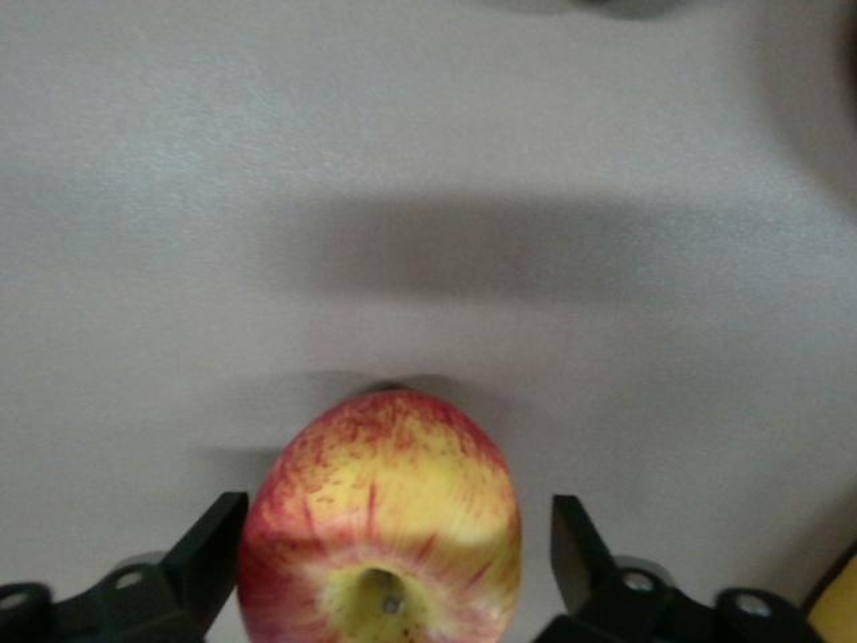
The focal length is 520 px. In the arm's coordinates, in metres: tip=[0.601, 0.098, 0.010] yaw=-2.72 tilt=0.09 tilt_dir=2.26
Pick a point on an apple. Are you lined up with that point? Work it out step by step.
Apple: pixel (382, 532)
Where the gripper would land: (400, 523)
Error right in the picture ≈ -0.002 m
Error up in the picture ≈ 0.027 m
Picture right, in the arm's axes = (cos(yaw), sin(yaw)) = (cos(-2.72), sin(-2.72)) = (-0.912, -0.409)
Picture up, in the arm's axes = (-sin(yaw), cos(yaw)) = (0.409, -0.912)
Move = error right × picture right + error up × picture up = -0.002 × (-0.912, -0.409) + 0.027 × (0.409, -0.912) = (0.013, -0.024) m
Goal = tip + move = (0.601, 0.098) + (0.013, -0.024) = (0.614, 0.074) m
Distance to move = √(0.013² + (-0.024)²) = 0.027 m
Lined up (within 0.02 m)? 0.027 ≥ 0.02, so no
